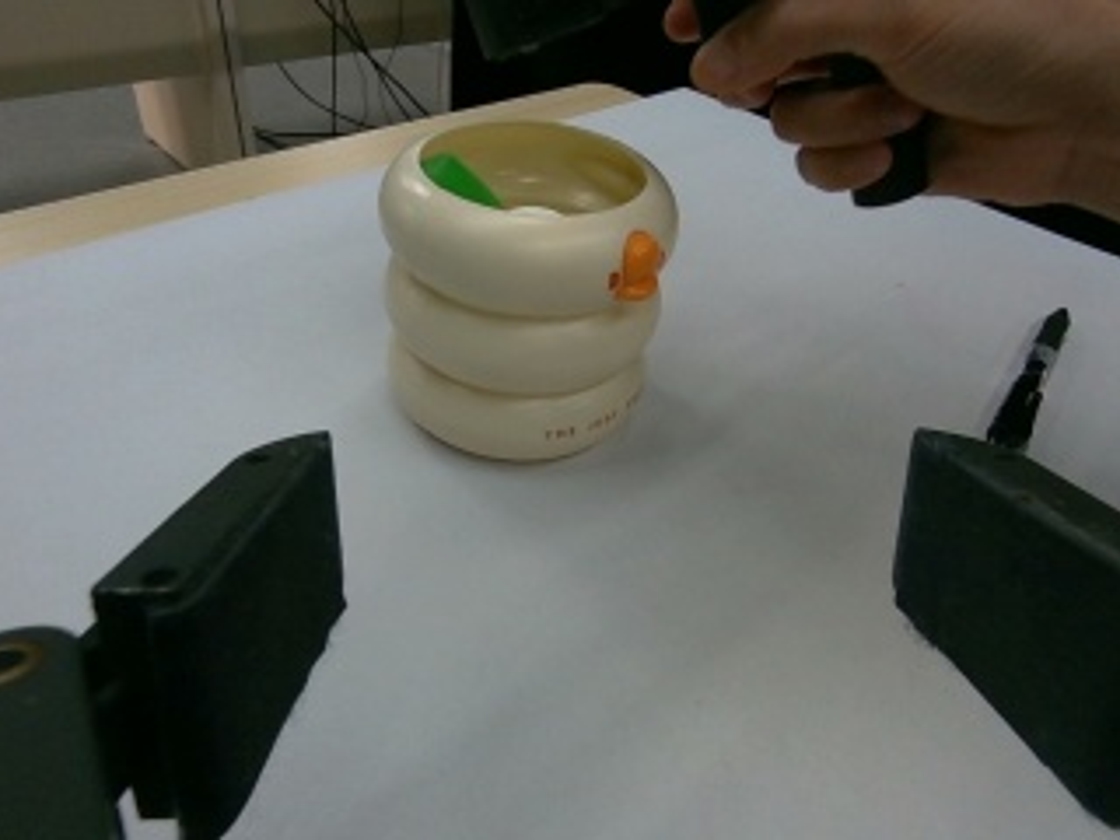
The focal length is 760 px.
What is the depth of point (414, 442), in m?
0.290
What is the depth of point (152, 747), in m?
0.065
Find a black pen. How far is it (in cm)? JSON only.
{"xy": [1051, 334], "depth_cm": 37.9}
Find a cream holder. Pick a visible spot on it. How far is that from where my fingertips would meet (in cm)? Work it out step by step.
Where the fingertips would meet: at (628, 464), depth ≈ 11.2 cm
Cream holder: at (519, 281), depth ≈ 23.0 cm
Ahead = object depth - fingertip depth = 23.0 - 11.2 = 11.8 cm
Right of the fingertips ≈ -2.2 cm
Down from the fingertips ≈ -4.8 cm
Straight-line distance = √(ahead² + right² + down²) = √(11.8² + (-2.2)² + (-4.8)²) = 12.9 cm
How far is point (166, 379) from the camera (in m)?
0.302
